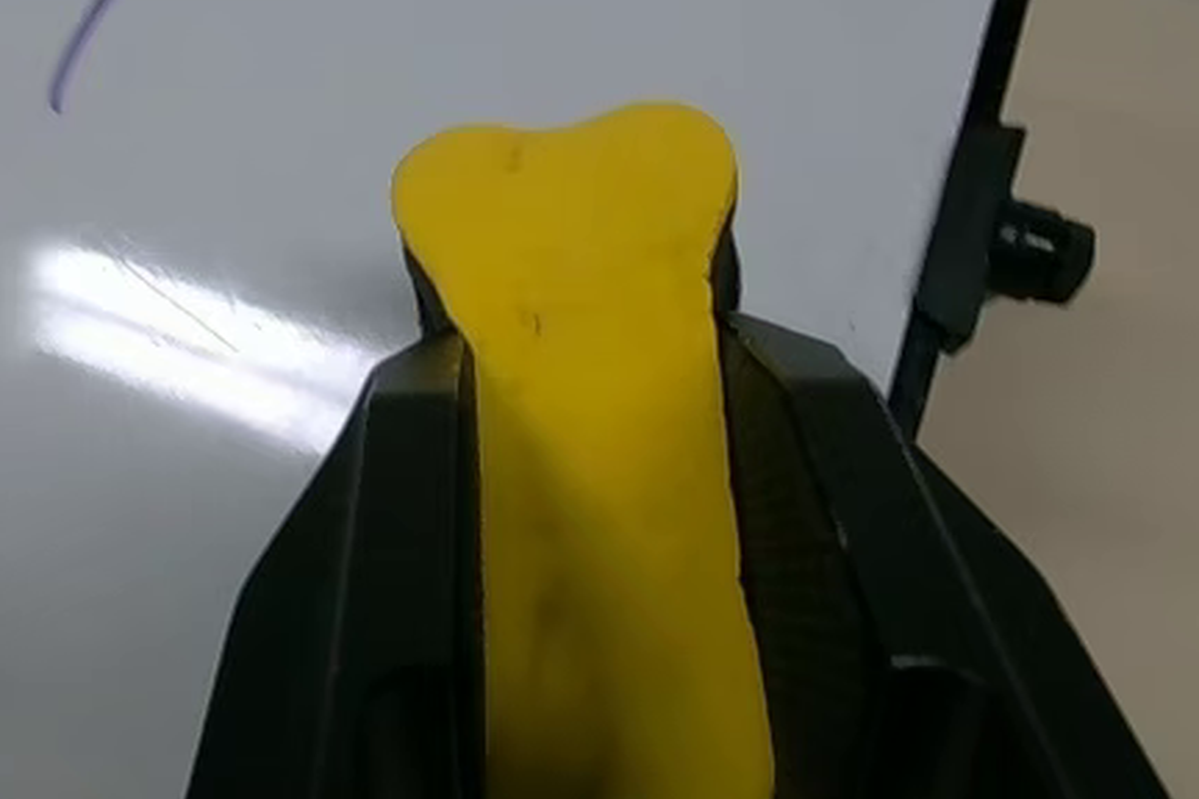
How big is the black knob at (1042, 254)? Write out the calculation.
Real size ≈ 1.3 cm
Edge pixels: (1031, 302), (1053, 213)
Size in pixels = √((1053 - 1031)² + (302 - 213)²) = 92 px
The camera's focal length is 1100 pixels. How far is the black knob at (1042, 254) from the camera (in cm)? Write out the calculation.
Distance = focal length · real size / size in pixels = 1100 · 1.3 / 92 = 15.5 cm
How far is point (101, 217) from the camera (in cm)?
16.3
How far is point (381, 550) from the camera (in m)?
0.067
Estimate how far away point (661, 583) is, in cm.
8.7
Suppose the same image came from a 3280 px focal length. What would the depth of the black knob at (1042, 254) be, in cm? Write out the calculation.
Distance = focal length · real size / size in pixels = 3280 · 1.3 / 92 = 46.3 cm
